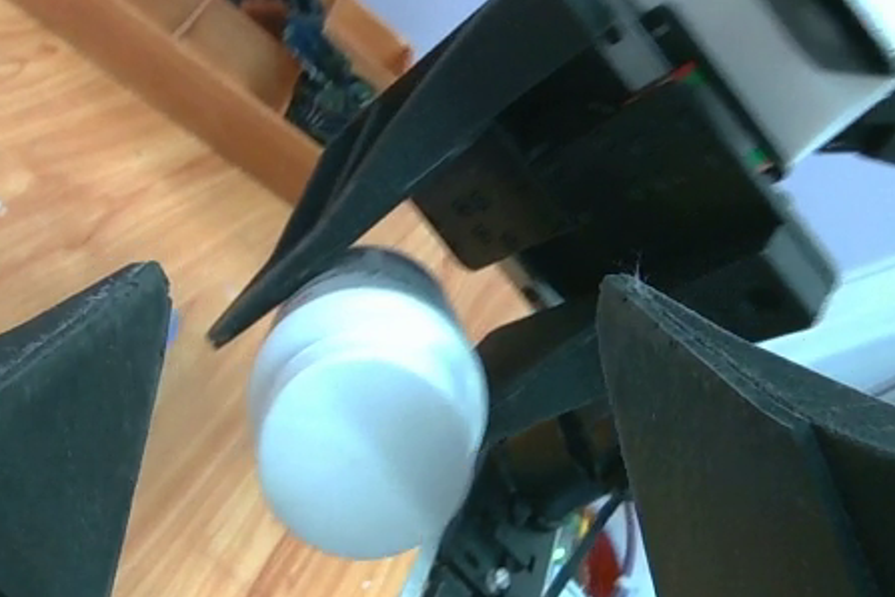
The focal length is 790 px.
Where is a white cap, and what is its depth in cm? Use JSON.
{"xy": [367, 385], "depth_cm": 13.8}
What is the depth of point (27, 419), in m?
0.092
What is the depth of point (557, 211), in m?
0.211
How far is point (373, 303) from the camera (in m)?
0.157
